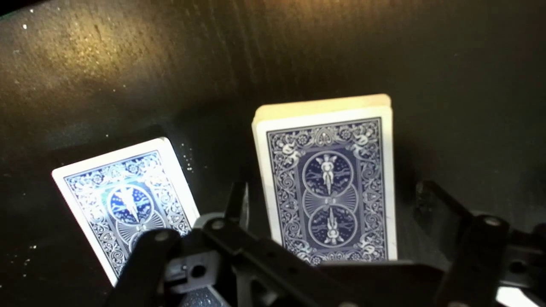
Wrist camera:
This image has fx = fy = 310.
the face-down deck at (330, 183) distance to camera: 0.155 m.
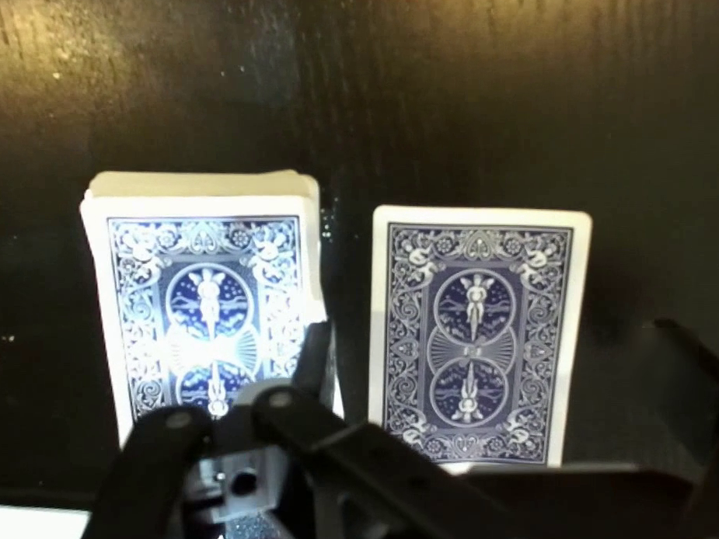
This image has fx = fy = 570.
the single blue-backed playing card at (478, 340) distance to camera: 0.176 m.
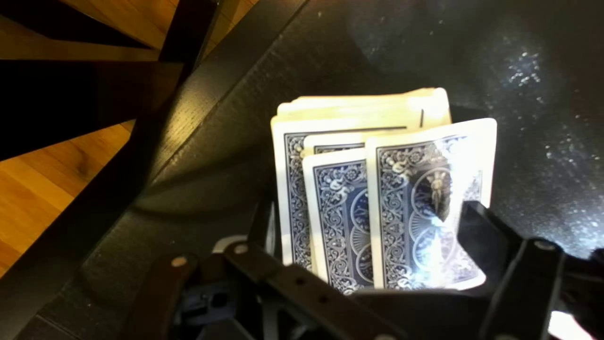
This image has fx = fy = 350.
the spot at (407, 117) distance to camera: 0.146 m.
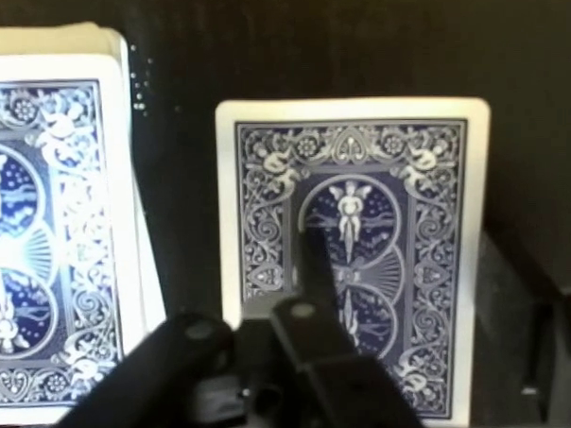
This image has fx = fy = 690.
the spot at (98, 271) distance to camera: 0.166 m.
